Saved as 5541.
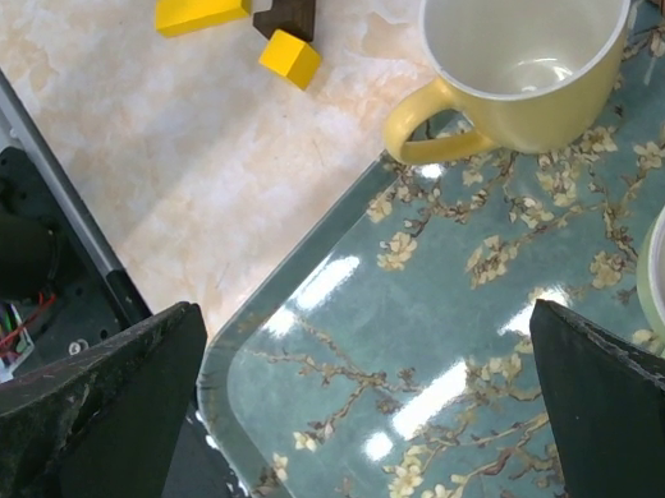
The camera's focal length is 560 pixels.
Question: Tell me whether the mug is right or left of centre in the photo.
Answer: Right

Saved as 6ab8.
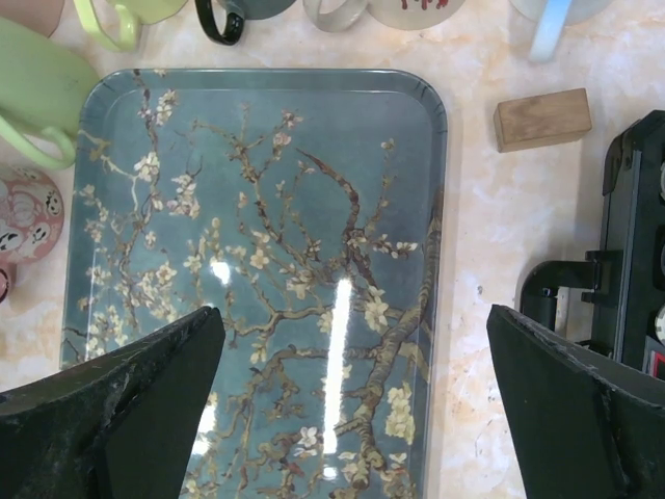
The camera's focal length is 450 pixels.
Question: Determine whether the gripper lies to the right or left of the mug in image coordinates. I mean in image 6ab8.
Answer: Right

